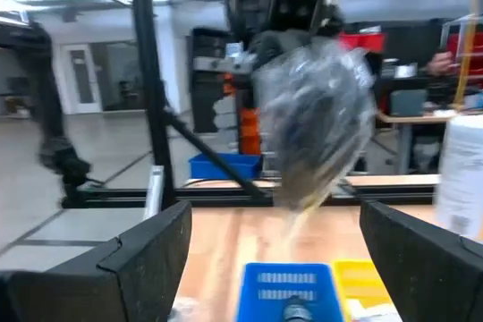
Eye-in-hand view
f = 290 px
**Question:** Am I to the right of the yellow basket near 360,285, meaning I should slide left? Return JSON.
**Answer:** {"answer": false}

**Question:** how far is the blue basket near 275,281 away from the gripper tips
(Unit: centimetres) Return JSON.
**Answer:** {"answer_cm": 31.8}

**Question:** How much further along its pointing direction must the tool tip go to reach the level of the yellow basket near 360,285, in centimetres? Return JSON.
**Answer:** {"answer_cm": 20.9}

